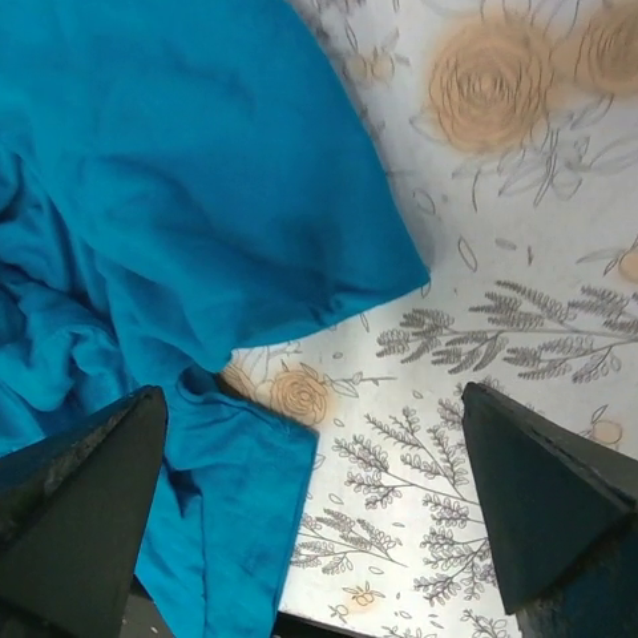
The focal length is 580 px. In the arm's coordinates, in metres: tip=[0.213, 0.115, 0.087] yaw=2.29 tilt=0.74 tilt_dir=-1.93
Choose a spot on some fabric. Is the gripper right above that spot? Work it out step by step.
Fabric: pixel (101, 166)
Going straight down, the gripper lands at: (401, 326)
Offset right in the image ≈ -0.105 m
Offset up in the image ≈ 0.061 m
Image right, in the arm's axes = (cos(yaw), sin(yaw)) = (cos(2.29), sin(2.29)) = (-0.659, 0.752)
Image up, in the arm's axes = (-sin(yaw), cos(yaw)) = (-0.752, -0.659)
Move = offset right · image right + offset up · image up = -0.105 · (-0.659, 0.752) + 0.061 · (-0.752, -0.659) = (0.023, -0.119) m
Goal = tip + move = (0.213, 0.115) + (0.023, -0.119) = (0.236, -0.004) m
Length of the move = √(0.023² + (-0.119)²) = 0.121 m
Lined up (within 0.02 m)? 0.121 ≥ 0.02, so no
